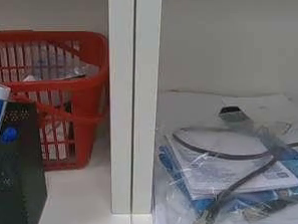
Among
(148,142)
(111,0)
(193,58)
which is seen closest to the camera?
(111,0)

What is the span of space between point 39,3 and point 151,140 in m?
0.274

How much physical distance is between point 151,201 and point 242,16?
29.1 cm

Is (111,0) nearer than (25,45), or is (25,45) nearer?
(111,0)

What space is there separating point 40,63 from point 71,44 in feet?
0.162

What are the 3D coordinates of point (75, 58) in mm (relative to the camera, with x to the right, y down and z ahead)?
(-99, -71, 532)

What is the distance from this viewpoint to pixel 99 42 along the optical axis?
502 mm

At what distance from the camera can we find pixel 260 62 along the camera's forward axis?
1.899 ft

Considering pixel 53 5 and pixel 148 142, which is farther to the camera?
pixel 53 5

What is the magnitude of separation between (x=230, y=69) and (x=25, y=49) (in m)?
0.285

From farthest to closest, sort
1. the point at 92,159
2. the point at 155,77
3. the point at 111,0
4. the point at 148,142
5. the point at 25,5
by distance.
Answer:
the point at 25,5 > the point at 92,159 > the point at 148,142 > the point at 155,77 > the point at 111,0

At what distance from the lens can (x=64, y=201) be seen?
39.1cm

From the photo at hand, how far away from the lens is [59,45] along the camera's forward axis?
528mm

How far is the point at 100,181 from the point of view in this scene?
0.424m

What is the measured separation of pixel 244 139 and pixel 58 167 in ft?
0.675

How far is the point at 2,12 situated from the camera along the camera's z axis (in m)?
0.510

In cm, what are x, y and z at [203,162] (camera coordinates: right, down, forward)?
(5.1, 4.8, 37.8)

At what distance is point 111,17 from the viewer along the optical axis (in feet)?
0.963

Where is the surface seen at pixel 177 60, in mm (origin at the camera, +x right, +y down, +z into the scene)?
(38, -70, 570)

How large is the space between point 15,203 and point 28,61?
0.265m

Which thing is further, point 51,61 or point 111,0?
point 51,61

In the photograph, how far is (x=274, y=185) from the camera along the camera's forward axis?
381mm

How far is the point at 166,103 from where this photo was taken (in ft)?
1.750
